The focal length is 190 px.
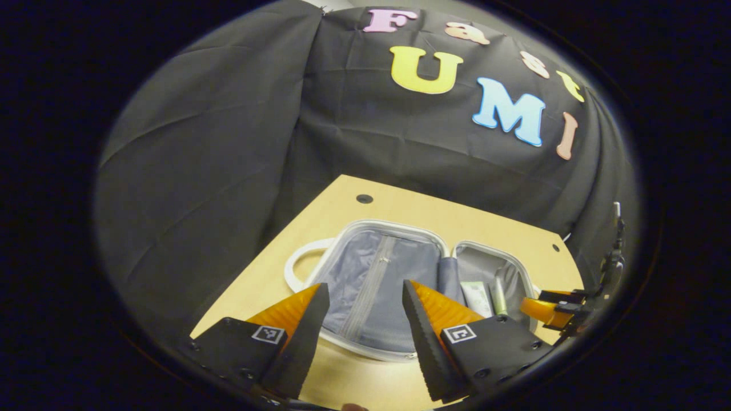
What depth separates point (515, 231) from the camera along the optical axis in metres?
0.58

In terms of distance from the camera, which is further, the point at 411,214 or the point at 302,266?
the point at 411,214

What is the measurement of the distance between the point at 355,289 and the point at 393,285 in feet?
0.23

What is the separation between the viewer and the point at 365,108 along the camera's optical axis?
829 mm

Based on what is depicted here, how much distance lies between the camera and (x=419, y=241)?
1.314ft

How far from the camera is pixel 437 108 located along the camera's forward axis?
0.71 m

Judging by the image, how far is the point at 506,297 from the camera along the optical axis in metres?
0.30

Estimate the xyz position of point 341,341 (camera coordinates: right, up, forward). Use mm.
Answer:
(-34, -209, 188)

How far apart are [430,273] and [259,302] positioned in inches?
13.45

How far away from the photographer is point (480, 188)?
2.657 ft

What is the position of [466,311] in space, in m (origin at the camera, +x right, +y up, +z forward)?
(0.062, -0.073, 0.084)

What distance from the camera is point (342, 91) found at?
31.99 inches

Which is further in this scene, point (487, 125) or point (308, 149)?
point (308, 149)

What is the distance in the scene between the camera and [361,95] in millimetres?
797

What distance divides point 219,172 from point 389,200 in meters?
0.80

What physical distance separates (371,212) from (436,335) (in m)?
0.53

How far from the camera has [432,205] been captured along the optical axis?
26.91 inches

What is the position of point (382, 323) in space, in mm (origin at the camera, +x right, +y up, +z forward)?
(26, -199, 228)

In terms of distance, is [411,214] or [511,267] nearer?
[511,267]

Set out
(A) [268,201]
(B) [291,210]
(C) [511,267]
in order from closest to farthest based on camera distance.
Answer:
(C) [511,267]
(A) [268,201]
(B) [291,210]

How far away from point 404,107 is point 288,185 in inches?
35.76

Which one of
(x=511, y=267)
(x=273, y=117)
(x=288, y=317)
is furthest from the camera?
(x=273, y=117)

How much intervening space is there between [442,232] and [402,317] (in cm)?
37.2
